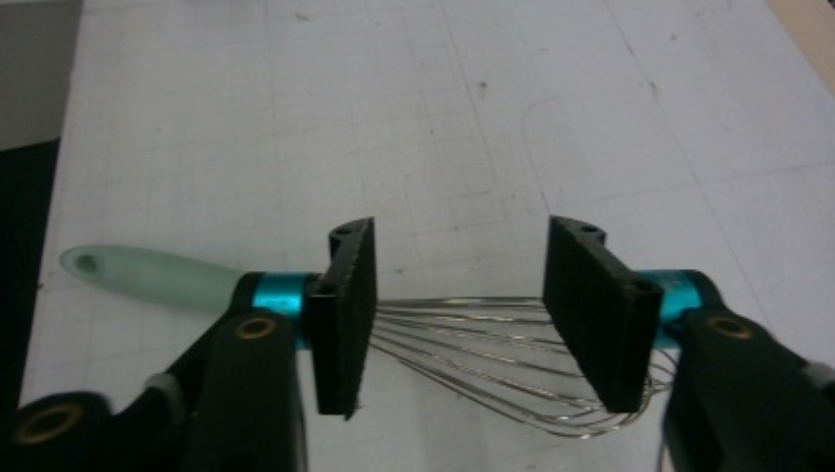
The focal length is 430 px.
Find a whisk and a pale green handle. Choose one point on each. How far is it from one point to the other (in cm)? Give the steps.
Whisk: pixel (483, 345), depth: about 21.3 cm
Pale green handle: pixel (160, 278), depth: about 20.1 cm
Difference in the image plane: about 15.8 cm
Depth difference = 21.3 - 20.1 = 1.2 cm
Straight-line distance = sqrt(difference in the image plane^2 + depth difference^2) = sqrt(15.8^2 + 1.2^2) = 15.8 cm
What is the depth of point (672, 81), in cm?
29.2
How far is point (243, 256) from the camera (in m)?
0.225
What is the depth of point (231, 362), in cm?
6.0
